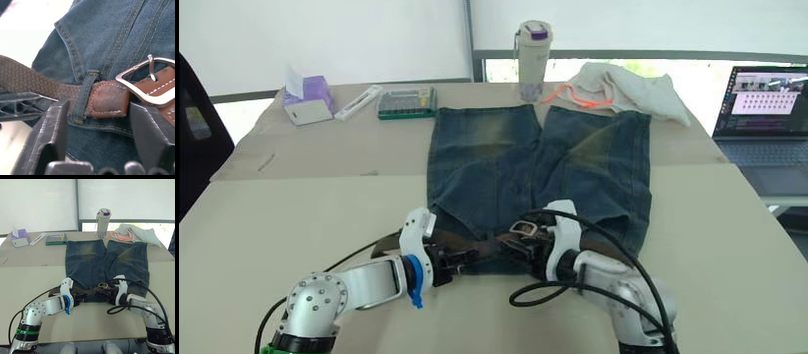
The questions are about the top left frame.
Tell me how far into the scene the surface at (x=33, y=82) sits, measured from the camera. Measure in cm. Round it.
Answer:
The distance from the camera to the surface at (x=33, y=82) is 14 cm.
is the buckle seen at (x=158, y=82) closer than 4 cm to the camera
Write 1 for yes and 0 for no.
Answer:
0
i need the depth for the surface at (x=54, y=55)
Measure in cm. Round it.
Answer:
From the lens, the surface at (x=54, y=55) is about 19 cm away.
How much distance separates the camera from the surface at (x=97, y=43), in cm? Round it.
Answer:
The surface at (x=97, y=43) is at a depth of 16 cm.
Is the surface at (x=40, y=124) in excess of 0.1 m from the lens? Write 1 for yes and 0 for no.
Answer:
0
